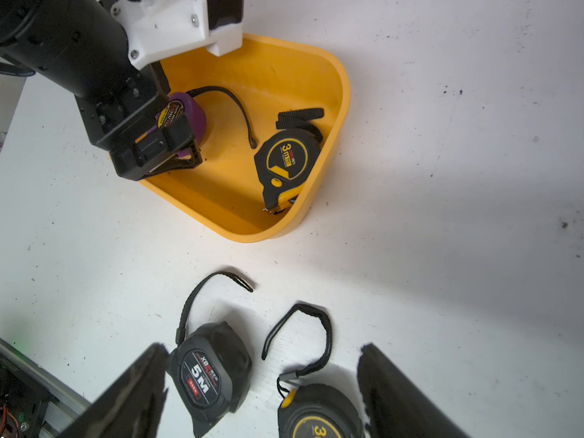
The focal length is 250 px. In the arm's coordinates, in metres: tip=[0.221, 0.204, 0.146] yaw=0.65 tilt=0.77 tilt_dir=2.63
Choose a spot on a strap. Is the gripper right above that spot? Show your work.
Strap: at (234, 277)
Where the gripper would land: (313, 314)
Gap right in the image ≈ -0.075 m
Gap up in the image ≈ 0.029 m
Image right, in the arm's axes = (cos(yaw), sin(yaw)) = (cos(0.65), sin(0.65)) = (0.796, 0.605)
Image up, in the arm's axes = (-sin(yaw), cos(yaw)) = (-0.605, 0.796)
Move = gap right × image right + gap up × image up = -0.075 × (0.796, 0.605) + 0.029 × (-0.605, 0.796) = (-0.077, -0.022) m
Target = tip + move = (0.221, 0.204) + (-0.077, -0.022) = (0.144, 0.182) m
Length of the move = √((-0.077)² + (-0.022)²) = 0.080 m
Lined up (within 0.02 m)? 0.080 ≥ 0.02, so no
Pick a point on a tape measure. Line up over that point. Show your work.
Tape measure: at (285, 157)
Where the gripper would land: (313, 314)
Gap right in the image ≈ -0.015 m
Gap up in the image ≈ 0.129 m
Image right, in the arm's axes = (cos(yaw), sin(yaw)) = (cos(0.65), sin(0.65)) = (0.796, 0.605)
Image up, in the arm's axes = (-sin(yaw), cos(yaw)) = (-0.605, 0.796)
Move = gap right × image right + gap up × image up = -0.015 × (0.796, 0.605) + 0.129 × (-0.605, 0.796) = (-0.090, 0.094) m
Target = tip + move = (0.221, 0.204) + (-0.090, 0.094) = (0.131, 0.298) m
Length of the move = √((-0.090)² + 0.094²) = 0.130 m
Lined up to begin with (within 0.02 m)? 0.130 ≥ 0.02, so no
